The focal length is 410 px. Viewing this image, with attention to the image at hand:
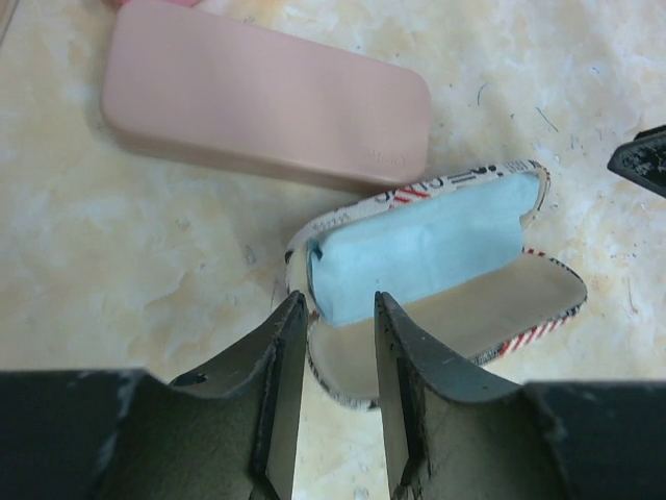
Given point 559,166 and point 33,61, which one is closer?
point 33,61

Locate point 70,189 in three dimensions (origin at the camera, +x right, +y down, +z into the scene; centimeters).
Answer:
(-13.1, -3.0, 19.7)

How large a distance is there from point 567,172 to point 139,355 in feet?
0.968

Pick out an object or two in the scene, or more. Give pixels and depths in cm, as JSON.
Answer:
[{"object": "single light blue cloth", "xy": [416, 251], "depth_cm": 22.8}]

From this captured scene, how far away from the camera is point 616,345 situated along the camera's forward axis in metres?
0.284

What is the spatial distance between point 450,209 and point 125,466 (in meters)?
0.206

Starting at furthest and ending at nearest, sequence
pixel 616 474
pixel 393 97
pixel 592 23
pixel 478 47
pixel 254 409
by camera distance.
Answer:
pixel 592 23 → pixel 478 47 → pixel 393 97 → pixel 254 409 → pixel 616 474

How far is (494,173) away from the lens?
0.681 feet

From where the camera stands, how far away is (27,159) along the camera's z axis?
0.193m

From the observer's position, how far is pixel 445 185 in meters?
0.201

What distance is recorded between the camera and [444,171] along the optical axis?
0.258m

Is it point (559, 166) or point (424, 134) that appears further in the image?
point (559, 166)

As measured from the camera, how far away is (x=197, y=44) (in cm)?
19.1

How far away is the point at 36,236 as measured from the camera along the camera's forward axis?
19.1 centimetres

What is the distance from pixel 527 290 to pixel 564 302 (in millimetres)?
21

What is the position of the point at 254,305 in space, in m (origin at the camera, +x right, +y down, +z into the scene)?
(-0.045, 0.029, 0.217)

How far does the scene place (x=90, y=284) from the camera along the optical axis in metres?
0.196

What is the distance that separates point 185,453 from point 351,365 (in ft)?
0.523
